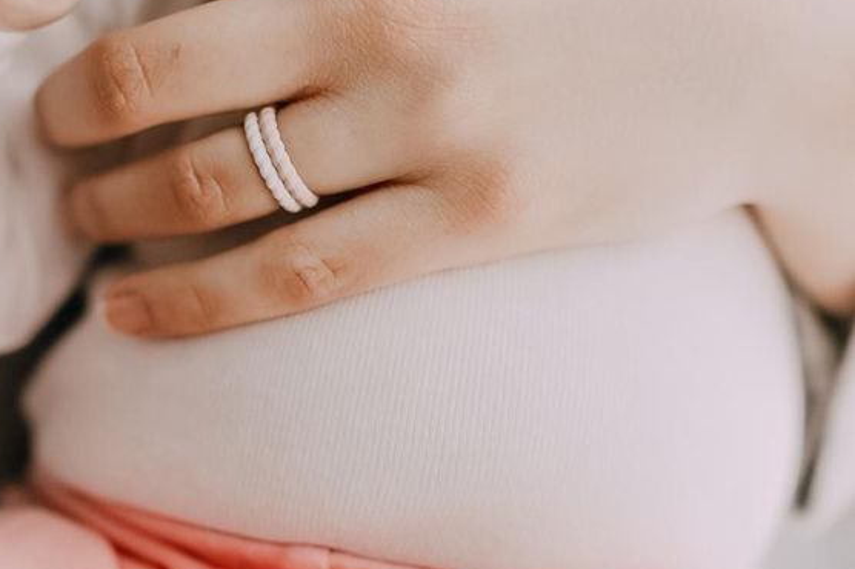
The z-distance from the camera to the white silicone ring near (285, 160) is 32.3 centimetres.
